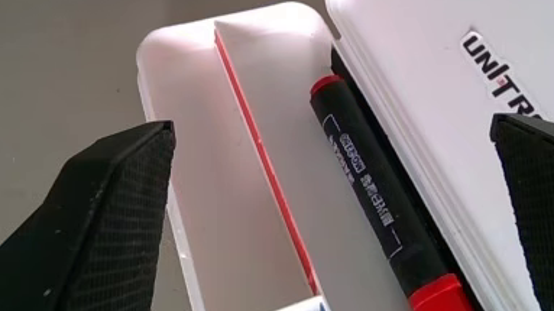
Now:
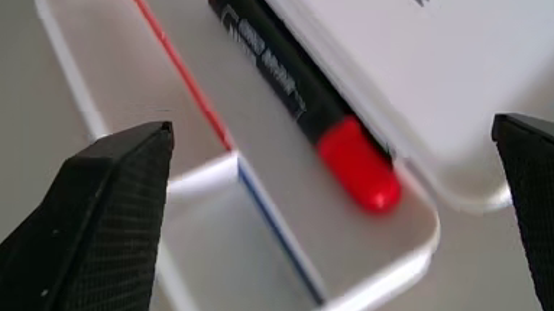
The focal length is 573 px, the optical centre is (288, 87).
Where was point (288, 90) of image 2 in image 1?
[384, 221]
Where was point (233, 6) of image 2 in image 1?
[335, 113]
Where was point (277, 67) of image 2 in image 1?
[375, 192]
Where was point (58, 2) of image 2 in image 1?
[158, 85]
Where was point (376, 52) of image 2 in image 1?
[490, 199]
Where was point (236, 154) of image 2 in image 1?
[319, 293]
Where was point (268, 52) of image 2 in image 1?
[368, 175]
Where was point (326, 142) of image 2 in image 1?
[420, 293]
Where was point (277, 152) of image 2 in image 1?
[364, 295]
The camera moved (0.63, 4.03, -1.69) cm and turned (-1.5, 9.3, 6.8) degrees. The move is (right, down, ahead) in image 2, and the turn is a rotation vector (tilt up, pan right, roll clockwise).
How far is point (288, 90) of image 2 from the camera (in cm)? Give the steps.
Match in image 1: (384, 221)
Lens distortion: small
Corrected for the turn = (384, 221) rotated by (1.5, -9.3, -6.8) degrees = (304, 197)
Disparity in y = 197 - 90 = 107 px
Pixels from centre = 197 - 87 = 110 px
Depth = (focal length * move down - pixels from centre * move ahead) / disparity = (573 * 4.03 - 110 * (-1.69)) / 107 = (2309.19 - (-185.9)) / 107 = 2495.09 / 107 = 23.3 cm
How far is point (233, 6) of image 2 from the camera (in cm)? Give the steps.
Match in image 1: (335, 113)
Lens distortion: small
Corrected for the turn = (335, 113) rotated by (1.5, -9.3, -6.8) degrees = (244, 98)
Disparity in y = 98 - 6 = 92 px
Pixels from centre = 98 - 87 = 11 px
Depth = (focal length * move down - pixels from centre * move ahead) / disparity = (573 * 4.03 - 11 * (-1.69)) / 92 = (2309.19 - (-18.59)) / 92 = 2327.78 / 92 = 25.3 cm
